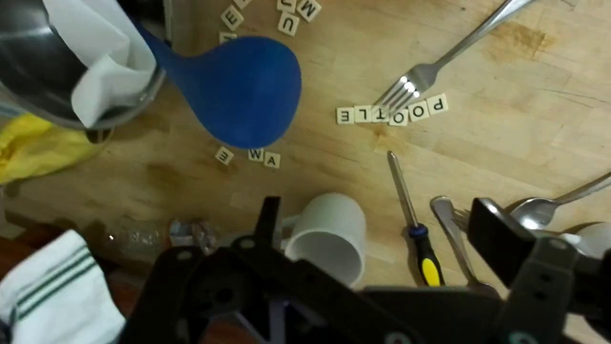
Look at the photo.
Input: Calculate the distance from the spot at pixel (231, 248) to the blue ladle near (248, 95). I need it in cm.
Output: 15.1cm
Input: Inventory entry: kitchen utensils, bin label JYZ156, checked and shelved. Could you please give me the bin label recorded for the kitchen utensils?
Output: JYZ156
Input: Of the blue ladle near (248, 95) and the screwdriver near (423, 249), which is a longer way from the camera?
Output: The screwdriver
Input: If you stretched a string from the spot at pixel (529, 215) straight to the spot at pixel (31, 59), how long would it be in cm?
Output: 52.2cm
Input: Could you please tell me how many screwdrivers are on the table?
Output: One screwdriver
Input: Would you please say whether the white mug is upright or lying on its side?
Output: Lying on its side
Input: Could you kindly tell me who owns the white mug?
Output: Sorry, the photo can't show that
